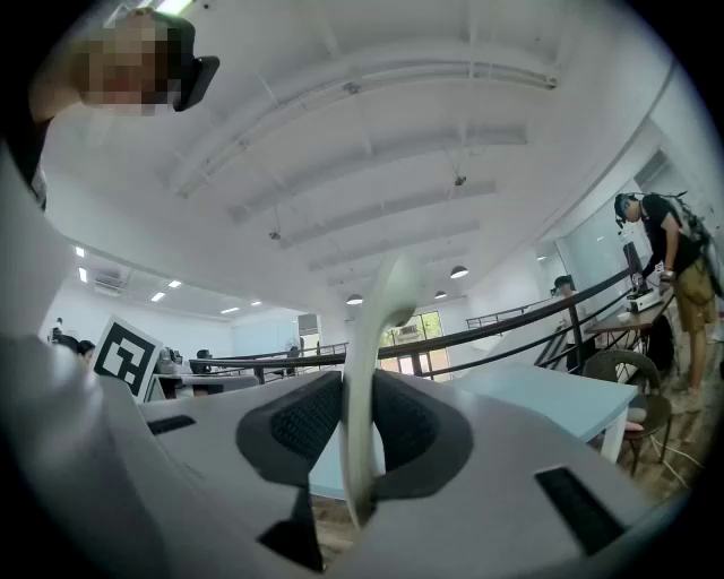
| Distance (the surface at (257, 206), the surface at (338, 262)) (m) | 3.0 |
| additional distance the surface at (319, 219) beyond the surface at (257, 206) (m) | 0.9 |
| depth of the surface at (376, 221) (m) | 4.2 |
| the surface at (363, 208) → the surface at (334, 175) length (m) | 1.2 |
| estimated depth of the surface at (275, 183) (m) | 2.5 |
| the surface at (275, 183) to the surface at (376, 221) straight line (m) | 2.5 |
